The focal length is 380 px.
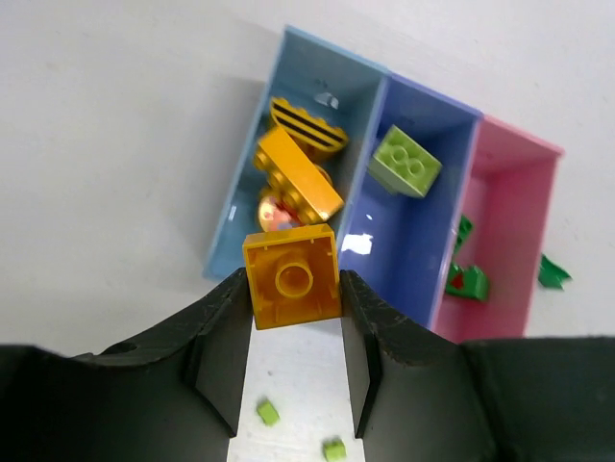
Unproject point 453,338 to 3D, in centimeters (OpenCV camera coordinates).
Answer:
(12.4, 8.8, 32.5)

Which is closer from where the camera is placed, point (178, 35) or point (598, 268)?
point (178, 35)

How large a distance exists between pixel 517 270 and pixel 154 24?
1.113ft

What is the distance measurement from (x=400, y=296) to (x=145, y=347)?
243mm

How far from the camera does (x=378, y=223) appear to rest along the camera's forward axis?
1.041 feet

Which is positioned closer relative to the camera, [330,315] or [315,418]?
[330,315]

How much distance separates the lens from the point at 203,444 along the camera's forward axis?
78 millimetres

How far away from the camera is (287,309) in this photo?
0.135 meters

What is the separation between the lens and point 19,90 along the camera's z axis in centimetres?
26.6

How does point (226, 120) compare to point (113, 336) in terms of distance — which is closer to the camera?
point (113, 336)

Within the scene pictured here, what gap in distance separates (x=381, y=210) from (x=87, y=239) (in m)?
0.227

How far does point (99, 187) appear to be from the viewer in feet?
0.896

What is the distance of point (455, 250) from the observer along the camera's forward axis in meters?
0.321

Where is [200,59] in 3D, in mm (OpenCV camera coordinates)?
(-88, -141, 297)

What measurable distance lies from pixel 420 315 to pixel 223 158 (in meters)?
0.188

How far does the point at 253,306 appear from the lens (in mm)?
132

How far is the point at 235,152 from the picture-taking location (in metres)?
0.298

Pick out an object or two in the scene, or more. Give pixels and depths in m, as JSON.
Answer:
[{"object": "light blue bin", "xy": [252, 183], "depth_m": 0.295}, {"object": "yellow-orange lego", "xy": [291, 277], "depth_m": 0.134}]
